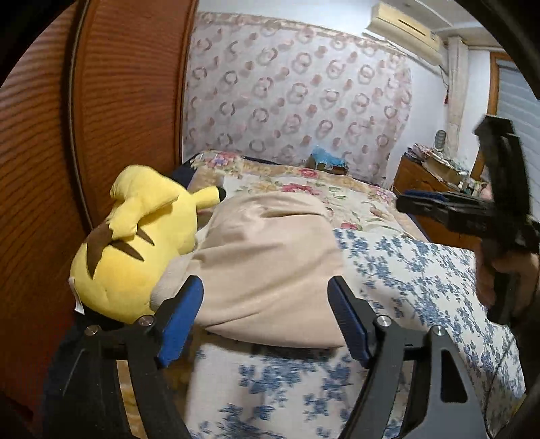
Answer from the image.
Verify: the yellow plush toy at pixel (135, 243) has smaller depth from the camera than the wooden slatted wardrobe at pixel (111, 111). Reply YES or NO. YES.
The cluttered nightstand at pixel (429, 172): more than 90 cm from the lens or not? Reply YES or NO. YES.
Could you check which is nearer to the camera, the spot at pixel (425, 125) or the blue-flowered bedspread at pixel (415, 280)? The blue-flowered bedspread at pixel (415, 280).
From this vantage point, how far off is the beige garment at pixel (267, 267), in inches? Around 8.0 in.
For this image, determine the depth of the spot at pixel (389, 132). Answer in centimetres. Around 164.0 cm.
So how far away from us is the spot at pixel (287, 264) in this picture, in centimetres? Around 20.9 cm.
